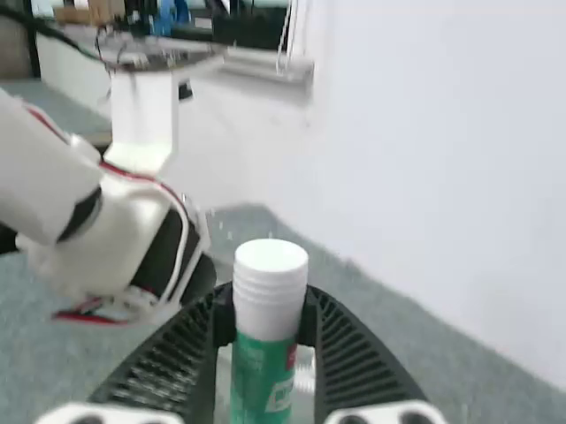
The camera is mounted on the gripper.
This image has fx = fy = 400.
**Does the glue stick @ (264, 340) lie beyond 9 cm of the camera? Return a boolean.**
True

**Taking the spot at (515, 79) as the closer one, how much farther is the spot at (390, 238) (centimetres)? Leave out the unit.**
16.3

**camera to the spot at (477, 206) longer than camera to the spot at (286, 376)? Return a boolean.**
True

**What's the distance between the spot at (500, 103) and the spot at (340, 208) (centimetres)? Leave out the unit.**
27.3

**camera to the spot at (500, 103) distance pls
(in centimetres) Leave out the unit.**
42.5

**Say the depth of the spot at (340, 208). (in centimetres) Leave out the unit.**
63.1

**how far away is the spot at (408, 20) from the camera in this shot
(in centimetres) Leave out the unit.**
47.4

